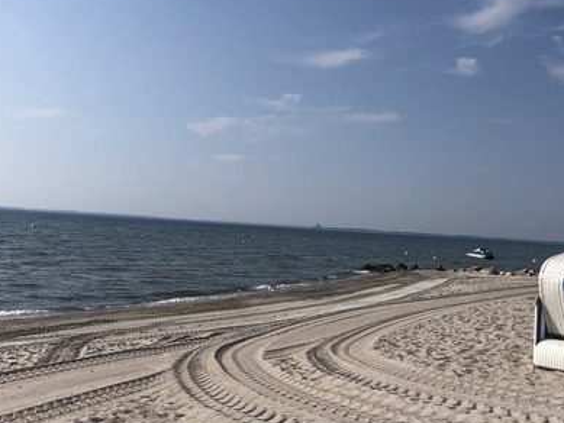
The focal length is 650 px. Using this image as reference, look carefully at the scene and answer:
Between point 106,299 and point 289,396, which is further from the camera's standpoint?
point 106,299

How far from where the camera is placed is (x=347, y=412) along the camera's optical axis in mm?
8424

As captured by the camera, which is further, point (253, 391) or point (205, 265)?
point (205, 265)

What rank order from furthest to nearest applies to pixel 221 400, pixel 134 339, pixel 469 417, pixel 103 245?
1. pixel 103 245
2. pixel 134 339
3. pixel 221 400
4. pixel 469 417

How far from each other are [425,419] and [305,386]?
2629 millimetres

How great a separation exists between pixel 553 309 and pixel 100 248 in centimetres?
4862

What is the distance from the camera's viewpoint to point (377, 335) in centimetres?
1563

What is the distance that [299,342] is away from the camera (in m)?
14.9

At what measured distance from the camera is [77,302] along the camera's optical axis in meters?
24.2

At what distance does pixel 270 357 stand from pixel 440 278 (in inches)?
1158

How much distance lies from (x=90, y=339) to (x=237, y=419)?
812 centimetres

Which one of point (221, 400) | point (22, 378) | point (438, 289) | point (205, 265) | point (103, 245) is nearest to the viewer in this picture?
point (221, 400)

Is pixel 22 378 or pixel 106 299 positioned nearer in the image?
pixel 22 378

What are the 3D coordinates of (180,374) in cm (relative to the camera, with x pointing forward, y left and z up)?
(1136, 178, -288)

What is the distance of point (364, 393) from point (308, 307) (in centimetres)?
1341

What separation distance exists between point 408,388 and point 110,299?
18056 millimetres

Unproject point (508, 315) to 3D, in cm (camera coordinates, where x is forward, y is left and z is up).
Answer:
(1898, -678, -312)

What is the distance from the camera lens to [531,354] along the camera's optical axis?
40.6ft

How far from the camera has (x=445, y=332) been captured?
15.5 metres

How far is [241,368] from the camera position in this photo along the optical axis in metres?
11.8

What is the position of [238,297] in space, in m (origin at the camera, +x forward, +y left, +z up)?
(26.79, 1.78, -3.60)

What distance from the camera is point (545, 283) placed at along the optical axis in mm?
11122

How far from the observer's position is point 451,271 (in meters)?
47.4
